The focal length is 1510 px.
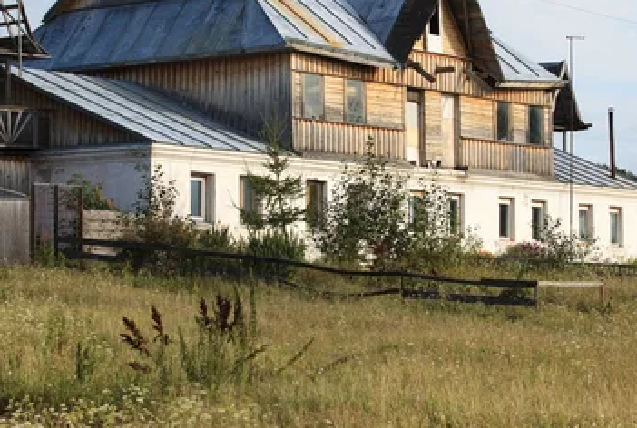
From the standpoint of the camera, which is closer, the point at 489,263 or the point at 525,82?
the point at 489,263

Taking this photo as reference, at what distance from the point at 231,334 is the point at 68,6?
3271cm

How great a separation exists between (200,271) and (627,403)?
15.8 metres

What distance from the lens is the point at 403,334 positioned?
845 inches

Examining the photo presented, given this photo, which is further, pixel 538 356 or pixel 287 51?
pixel 287 51

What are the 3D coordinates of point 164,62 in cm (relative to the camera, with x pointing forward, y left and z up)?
(4262, 436, 428)

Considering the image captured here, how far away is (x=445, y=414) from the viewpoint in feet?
46.6

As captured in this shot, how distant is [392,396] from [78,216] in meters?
18.1

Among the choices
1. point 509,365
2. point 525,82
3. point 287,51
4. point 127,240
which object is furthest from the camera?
point 525,82

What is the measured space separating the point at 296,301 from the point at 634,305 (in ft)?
21.6

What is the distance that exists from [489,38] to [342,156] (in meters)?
7.49

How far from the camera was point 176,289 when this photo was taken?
2741cm

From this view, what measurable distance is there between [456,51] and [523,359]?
2833 cm

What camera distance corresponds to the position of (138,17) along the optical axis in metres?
44.8

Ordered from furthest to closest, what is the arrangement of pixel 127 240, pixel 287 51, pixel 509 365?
pixel 287 51
pixel 127 240
pixel 509 365

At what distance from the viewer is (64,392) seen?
14.7m

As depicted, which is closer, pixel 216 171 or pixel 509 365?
pixel 509 365

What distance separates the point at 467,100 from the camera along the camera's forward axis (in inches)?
1843

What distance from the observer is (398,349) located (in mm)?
19451

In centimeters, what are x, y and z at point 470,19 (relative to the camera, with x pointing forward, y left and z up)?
(4638, -470, 601)

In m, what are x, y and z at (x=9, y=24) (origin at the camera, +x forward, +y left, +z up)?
(39.05, 7.99, 4.91)

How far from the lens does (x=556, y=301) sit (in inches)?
1099

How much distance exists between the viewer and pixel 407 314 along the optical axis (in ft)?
81.2
